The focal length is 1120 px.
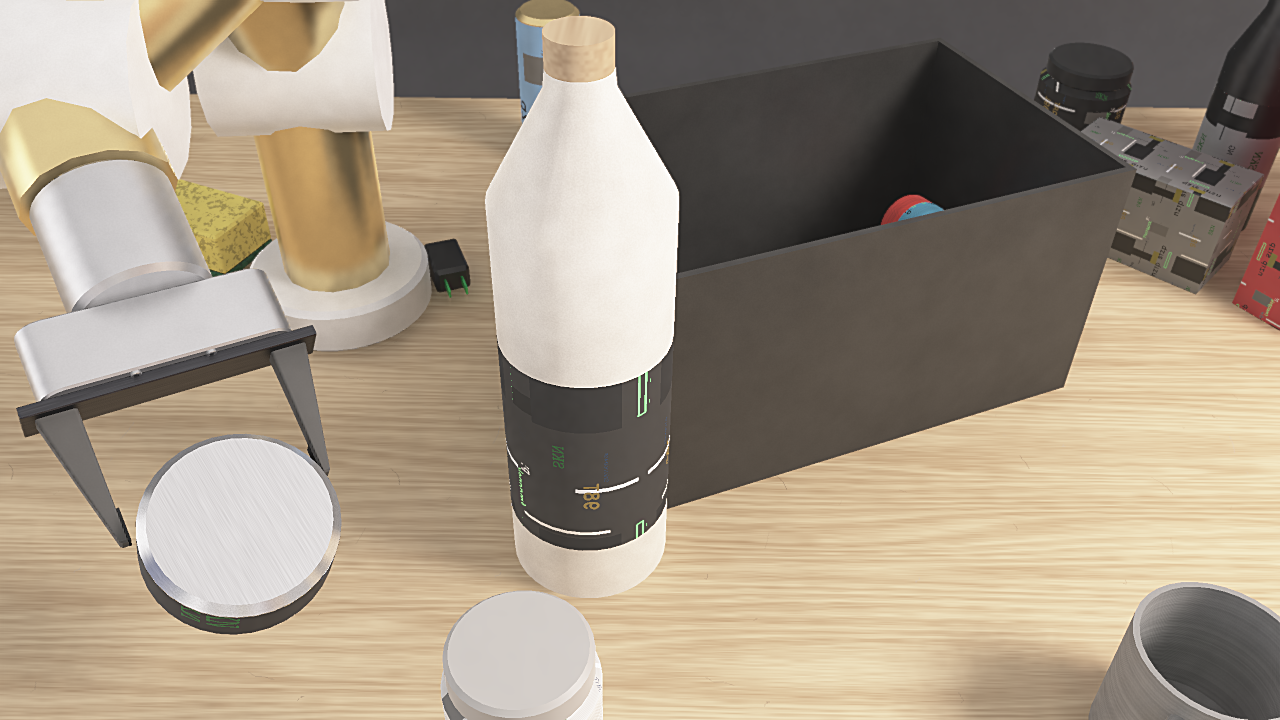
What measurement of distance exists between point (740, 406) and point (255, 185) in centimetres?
52.8

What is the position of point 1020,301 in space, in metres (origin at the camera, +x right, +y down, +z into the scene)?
(0.235, -0.036, 0.691)

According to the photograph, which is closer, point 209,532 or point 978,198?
point 209,532

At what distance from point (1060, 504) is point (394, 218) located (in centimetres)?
55.6

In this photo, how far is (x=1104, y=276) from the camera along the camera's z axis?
870mm

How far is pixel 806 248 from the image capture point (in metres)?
0.591

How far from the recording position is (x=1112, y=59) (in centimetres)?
94.9

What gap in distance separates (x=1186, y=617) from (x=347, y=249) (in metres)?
0.554

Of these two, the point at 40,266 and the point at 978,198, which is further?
the point at 40,266

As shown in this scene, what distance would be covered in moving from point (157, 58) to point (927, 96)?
1.719 feet

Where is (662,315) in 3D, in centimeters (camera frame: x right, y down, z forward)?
(1.1, -2.1, 52.3)

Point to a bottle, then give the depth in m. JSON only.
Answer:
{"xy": [585, 322], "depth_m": 0.500}

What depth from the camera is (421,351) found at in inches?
31.04

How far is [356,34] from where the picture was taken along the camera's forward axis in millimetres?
667

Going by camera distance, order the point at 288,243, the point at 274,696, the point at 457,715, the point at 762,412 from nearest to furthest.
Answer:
the point at 457,715, the point at 274,696, the point at 762,412, the point at 288,243

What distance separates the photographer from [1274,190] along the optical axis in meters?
0.973

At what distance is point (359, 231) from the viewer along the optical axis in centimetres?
76.4

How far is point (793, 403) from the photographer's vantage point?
2.176 feet

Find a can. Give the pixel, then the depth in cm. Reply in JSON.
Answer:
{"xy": [237, 533], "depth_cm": 48.4}
